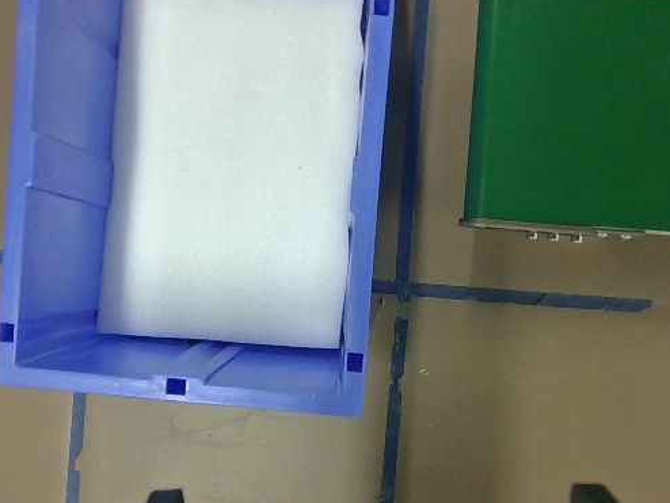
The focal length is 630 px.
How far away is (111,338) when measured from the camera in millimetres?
434

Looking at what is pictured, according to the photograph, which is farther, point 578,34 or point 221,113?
point 221,113

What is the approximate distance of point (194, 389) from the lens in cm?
33.3

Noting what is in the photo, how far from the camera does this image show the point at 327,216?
1.436ft

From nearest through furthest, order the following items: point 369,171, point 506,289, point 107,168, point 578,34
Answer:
point 369,171 → point 578,34 → point 107,168 → point 506,289

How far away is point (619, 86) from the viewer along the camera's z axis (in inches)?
15.64

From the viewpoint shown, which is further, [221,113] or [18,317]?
[221,113]

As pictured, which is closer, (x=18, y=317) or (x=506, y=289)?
(x=18, y=317)

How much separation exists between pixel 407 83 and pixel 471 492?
1.011ft

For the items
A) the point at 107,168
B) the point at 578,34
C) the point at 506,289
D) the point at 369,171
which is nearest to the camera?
the point at 369,171

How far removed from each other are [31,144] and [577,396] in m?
0.400

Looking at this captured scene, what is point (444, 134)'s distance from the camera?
1.534 feet

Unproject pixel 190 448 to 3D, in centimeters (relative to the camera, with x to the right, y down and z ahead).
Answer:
(-11.0, 15.0, 47.0)

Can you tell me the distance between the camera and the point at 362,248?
336 mm

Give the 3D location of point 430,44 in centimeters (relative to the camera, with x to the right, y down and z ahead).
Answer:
(7.0, -15.2, 46.9)

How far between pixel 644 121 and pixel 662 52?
44 millimetres

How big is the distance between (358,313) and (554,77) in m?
0.198

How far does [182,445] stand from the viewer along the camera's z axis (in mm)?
470

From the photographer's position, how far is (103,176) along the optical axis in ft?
1.399

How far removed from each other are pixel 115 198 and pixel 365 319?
21.1cm

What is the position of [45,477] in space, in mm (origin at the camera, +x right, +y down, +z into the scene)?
(-223, 174, 473)

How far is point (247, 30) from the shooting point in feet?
1.446

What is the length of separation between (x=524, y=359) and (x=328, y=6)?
289mm
